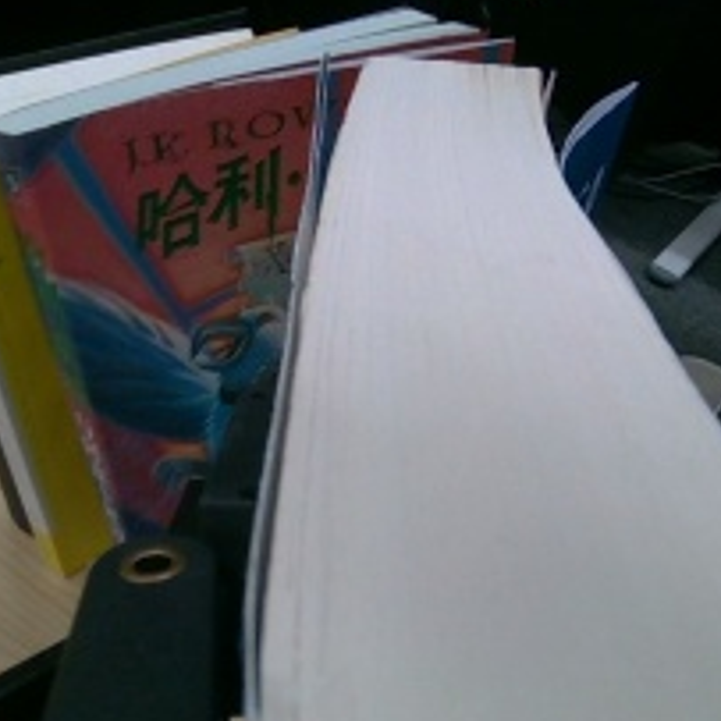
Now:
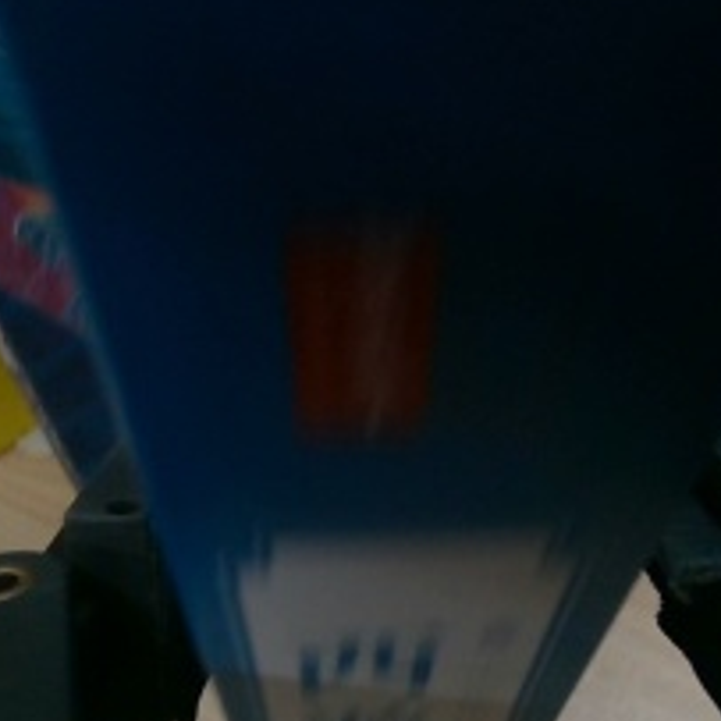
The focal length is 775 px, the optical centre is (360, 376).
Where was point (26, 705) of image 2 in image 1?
on the gripper
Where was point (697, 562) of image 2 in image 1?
out of view
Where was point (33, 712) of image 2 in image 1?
on the gripper
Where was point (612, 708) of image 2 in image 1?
out of view
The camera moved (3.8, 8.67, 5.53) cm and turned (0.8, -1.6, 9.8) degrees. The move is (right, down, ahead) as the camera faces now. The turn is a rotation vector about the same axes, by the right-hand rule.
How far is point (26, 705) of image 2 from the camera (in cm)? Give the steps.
Match in image 1: it moves with the camera, so can't triangulate
Depth ≈ 5.3 cm
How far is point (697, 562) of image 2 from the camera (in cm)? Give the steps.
Match in image 1: out of view, so can't triangulate
Depth ≈ 7.5 cm
